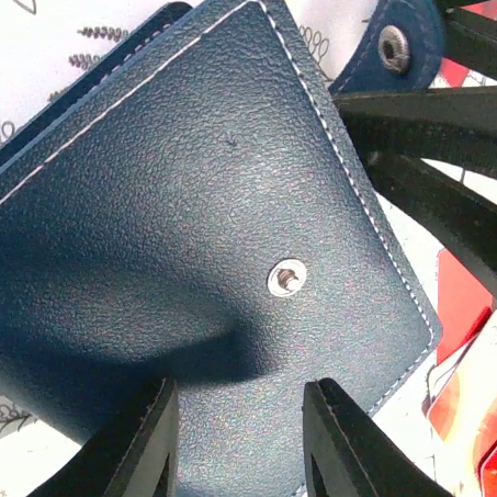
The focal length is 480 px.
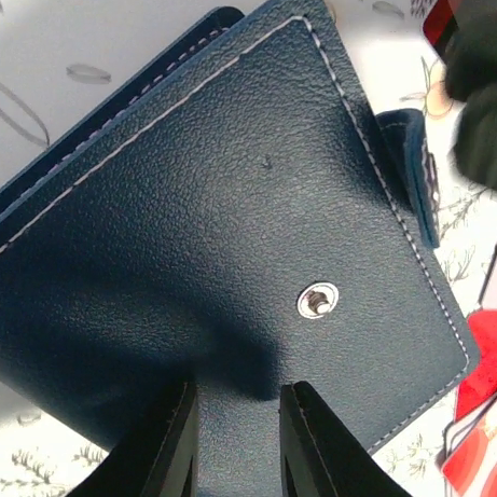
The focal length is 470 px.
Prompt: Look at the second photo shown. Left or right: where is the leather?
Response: Left.

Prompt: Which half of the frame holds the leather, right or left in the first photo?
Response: Right.

